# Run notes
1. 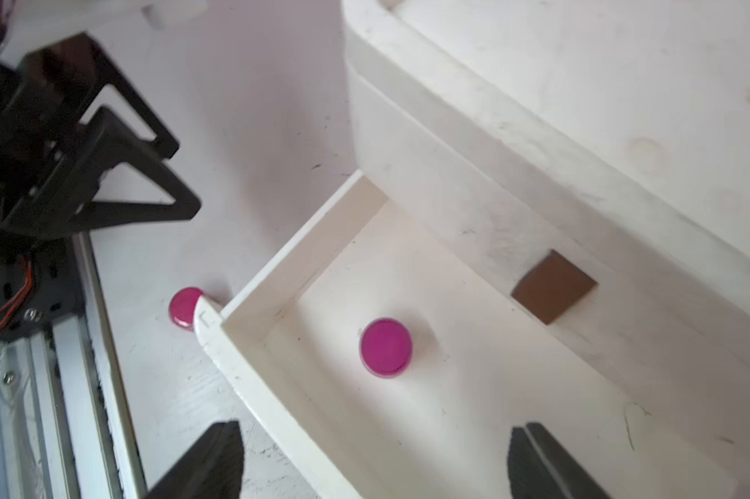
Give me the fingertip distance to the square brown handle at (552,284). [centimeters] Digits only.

10.4

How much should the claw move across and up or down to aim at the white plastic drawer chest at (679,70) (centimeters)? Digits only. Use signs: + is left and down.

(-11.9, -7.4)

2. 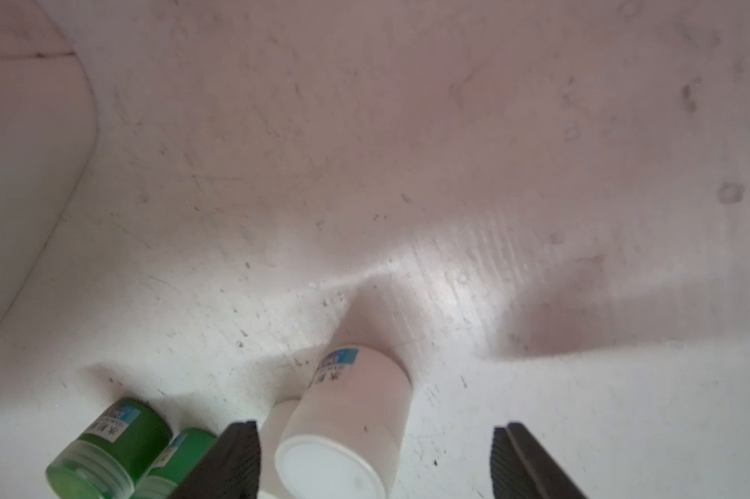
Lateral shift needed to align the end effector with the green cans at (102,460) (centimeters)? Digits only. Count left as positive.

+11.8

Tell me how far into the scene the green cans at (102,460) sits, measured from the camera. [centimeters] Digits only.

15.6

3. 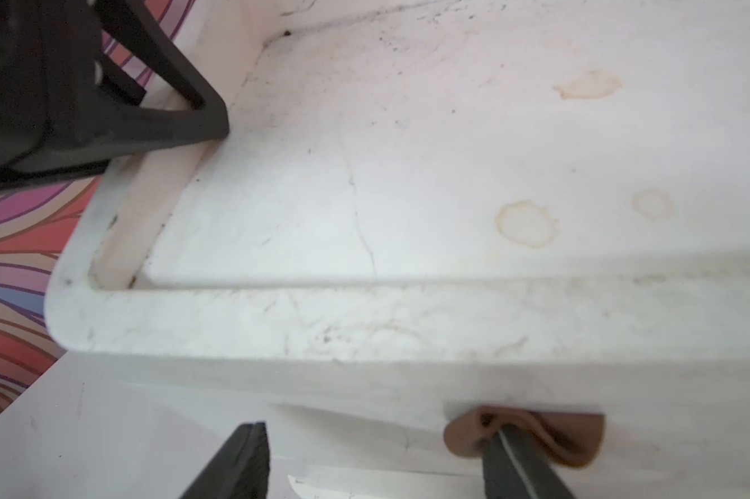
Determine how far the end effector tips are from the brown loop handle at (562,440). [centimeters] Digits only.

4.1

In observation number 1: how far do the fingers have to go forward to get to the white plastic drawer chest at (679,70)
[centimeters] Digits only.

10.4

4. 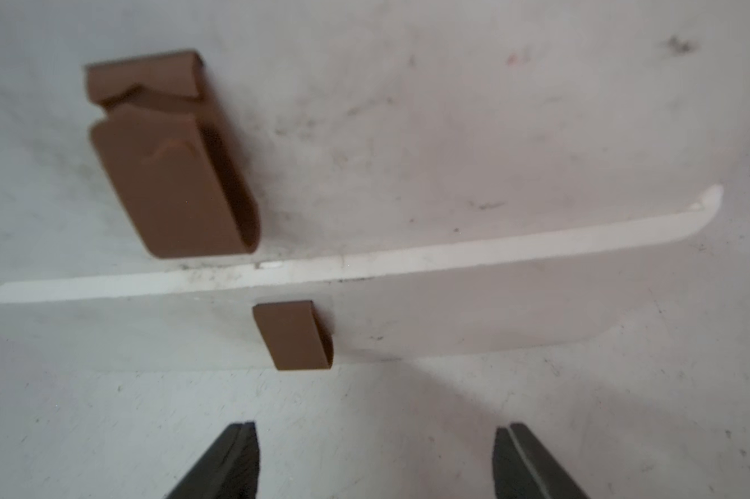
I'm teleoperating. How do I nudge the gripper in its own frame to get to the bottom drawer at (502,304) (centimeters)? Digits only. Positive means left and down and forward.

(-3.8, -1.2, +3.9)

